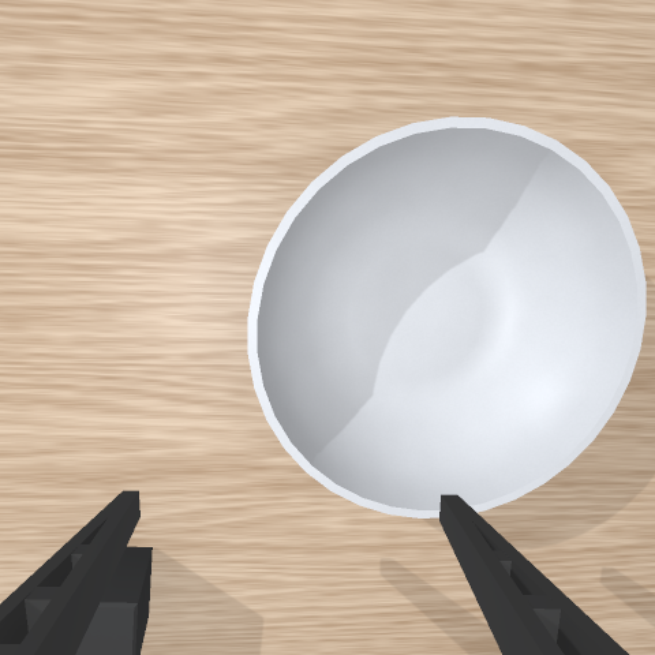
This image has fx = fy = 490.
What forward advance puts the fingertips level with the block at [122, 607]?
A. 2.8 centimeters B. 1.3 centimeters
A
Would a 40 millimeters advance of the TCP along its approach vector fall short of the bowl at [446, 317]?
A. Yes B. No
A
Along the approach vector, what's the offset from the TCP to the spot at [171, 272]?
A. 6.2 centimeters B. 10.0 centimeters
A
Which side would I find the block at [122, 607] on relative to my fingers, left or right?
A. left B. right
A
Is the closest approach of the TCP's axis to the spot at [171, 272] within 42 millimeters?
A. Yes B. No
B
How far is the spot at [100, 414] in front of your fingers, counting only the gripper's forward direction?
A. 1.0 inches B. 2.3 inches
B
